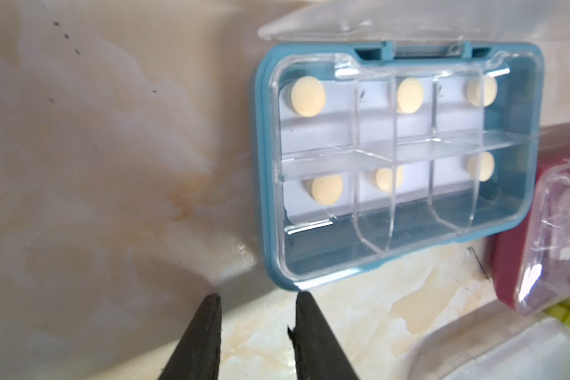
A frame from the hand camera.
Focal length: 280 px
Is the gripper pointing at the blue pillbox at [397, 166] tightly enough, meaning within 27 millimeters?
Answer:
No
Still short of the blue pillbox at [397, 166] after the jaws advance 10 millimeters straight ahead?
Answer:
Yes
